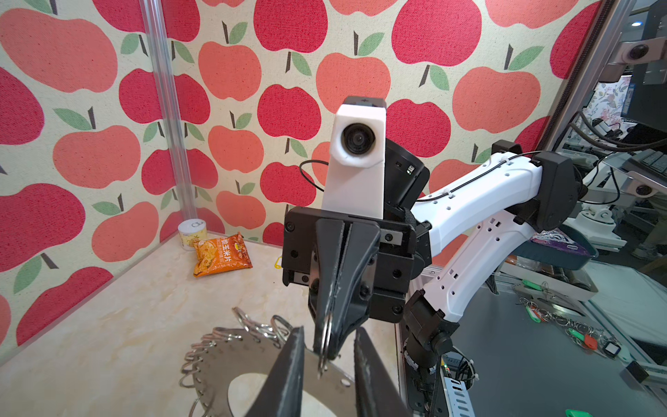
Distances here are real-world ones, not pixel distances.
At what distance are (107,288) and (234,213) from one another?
0.371m

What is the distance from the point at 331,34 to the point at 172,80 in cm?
47.8

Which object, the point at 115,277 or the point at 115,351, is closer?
the point at 115,351

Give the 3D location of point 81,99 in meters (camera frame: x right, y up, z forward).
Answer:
(-0.542, 0.215, 0.512)

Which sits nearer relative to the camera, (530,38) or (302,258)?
(302,258)

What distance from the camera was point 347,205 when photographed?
18.3 cm

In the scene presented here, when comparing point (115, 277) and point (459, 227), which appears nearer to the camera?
point (459, 227)

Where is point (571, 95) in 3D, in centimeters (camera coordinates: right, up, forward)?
(52.5, 21.8, 50.2)

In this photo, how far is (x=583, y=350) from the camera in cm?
54.4

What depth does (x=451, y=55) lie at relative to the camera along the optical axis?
0.535m

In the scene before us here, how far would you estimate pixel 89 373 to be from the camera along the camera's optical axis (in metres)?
0.415

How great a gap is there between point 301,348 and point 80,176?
71.8cm

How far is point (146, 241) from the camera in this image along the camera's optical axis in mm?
714

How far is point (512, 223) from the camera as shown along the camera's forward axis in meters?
0.360

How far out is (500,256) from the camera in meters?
0.378

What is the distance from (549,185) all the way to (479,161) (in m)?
0.322

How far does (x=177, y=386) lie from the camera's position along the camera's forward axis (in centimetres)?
41.0

